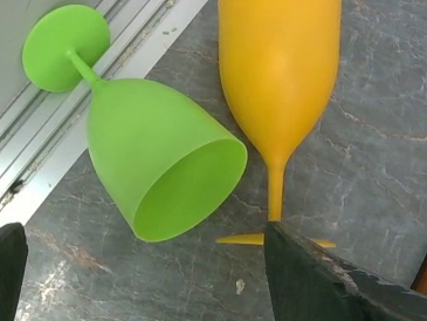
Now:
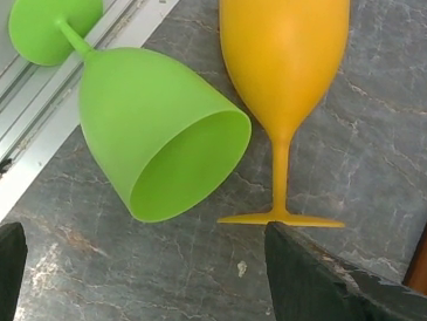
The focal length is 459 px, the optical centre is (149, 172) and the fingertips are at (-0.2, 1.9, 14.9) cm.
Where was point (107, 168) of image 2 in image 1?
[113, 190]
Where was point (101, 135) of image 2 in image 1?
[107, 159]
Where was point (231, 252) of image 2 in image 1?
[229, 270]
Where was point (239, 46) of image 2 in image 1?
[236, 77]
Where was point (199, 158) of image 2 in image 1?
[199, 182]
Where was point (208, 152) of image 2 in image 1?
[208, 176]
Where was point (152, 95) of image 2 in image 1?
[155, 124]
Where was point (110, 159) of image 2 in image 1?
[115, 182]
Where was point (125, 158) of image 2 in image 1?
[130, 181]
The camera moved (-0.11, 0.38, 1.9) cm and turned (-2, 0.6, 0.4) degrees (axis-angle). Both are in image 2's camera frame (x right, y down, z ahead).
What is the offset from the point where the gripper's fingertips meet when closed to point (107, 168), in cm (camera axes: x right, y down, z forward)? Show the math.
Same point in image 1: (113, 190)
Lens distortion: small
With the camera's turn undone = (113, 190) rotated by (2, -0.6, -0.4) degrees = (108, 174)
Parallax in y = 174 - 168 = 6 px, too small to triangulate
Depth ≈ 24.8 cm
Right of the camera = (x - centre x) × depth / focal length = (107 - 149) × 24.8 / 459 = -2.3 cm
Down from the camera = (y - centre y) × depth / focal length = (168 - 172) × 24.8 / 459 = -0.2 cm
From the fingertips = (right, down, depth) - fingertips = (-2.3, -0.2, 24.8) - (-0.2, 1.9, 14.9) = (-2.1, -2.1, 9.9) cm
Between the fingers? no
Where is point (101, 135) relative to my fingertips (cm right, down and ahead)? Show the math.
Same point in image 1: (107, 159)
Lens distortion: small
With the camera's turn undone = (107, 159) rotated by (2, -0.6, -0.4) degrees = (102, 143)
Parallax in y = 143 - 135 = 8 px, too small to triangulate
Depth ≈ 24.9 cm
Right of the camera = (x - centre x) × depth / focal length = (101 - 149) × 24.9 / 459 = -2.6 cm
Down from the camera = (y - centre y) × depth / focal length = (135 - 172) × 24.9 / 459 = -2.0 cm
From the fingertips = (right, down, depth) - fingertips = (-2.6, -2.0, 24.9) - (-0.2, 1.9, 14.9) = (-2.4, -3.9, 10.0) cm
Between the fingers? no
